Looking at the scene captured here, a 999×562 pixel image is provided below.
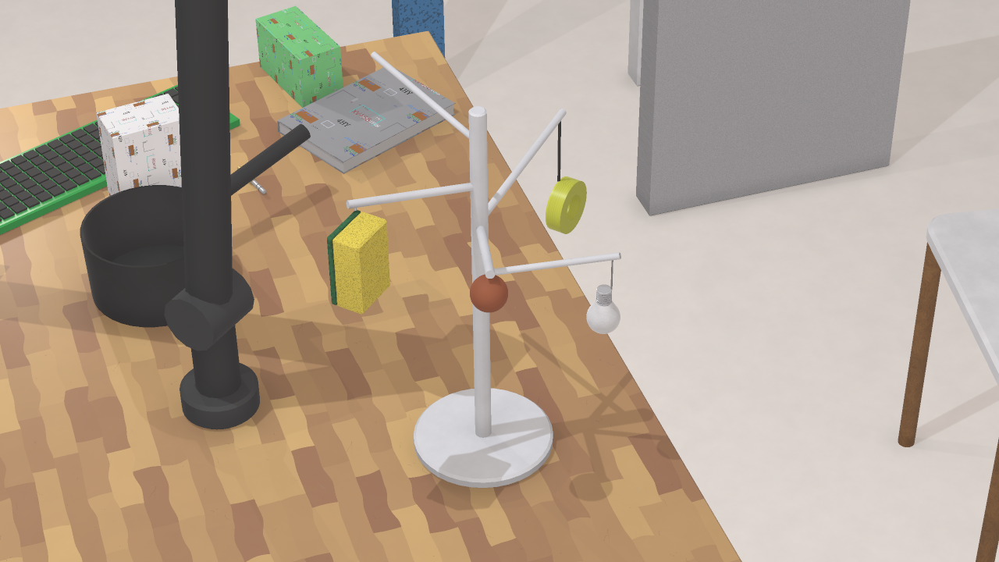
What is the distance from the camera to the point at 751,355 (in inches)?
146.80

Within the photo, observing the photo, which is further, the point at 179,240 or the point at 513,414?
the point at 179,240

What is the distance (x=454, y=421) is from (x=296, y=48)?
2.434 ft

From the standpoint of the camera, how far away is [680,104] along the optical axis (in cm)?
391.4

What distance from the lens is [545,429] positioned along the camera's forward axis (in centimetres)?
240.1

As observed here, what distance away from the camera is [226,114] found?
217.9cm

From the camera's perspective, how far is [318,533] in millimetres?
2292

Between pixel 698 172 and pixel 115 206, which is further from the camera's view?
pixel 698 172

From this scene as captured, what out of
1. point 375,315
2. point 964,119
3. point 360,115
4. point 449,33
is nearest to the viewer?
point 375,315

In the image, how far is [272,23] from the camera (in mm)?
2976

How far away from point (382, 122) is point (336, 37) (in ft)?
5.70

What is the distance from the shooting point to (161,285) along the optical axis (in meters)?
2.53

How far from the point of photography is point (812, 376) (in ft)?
12.08

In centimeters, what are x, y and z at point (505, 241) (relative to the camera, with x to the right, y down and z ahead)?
(0.8, -5.1, 270.5)

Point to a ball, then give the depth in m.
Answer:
[488, 293], 2.138 m

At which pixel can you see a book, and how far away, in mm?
(365,119), 2894 mm

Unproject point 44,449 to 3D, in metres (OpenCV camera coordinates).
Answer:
(-0.520, 0.193, 2.401)

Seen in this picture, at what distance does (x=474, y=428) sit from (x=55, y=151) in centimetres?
80.4

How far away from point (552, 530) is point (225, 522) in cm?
35.9
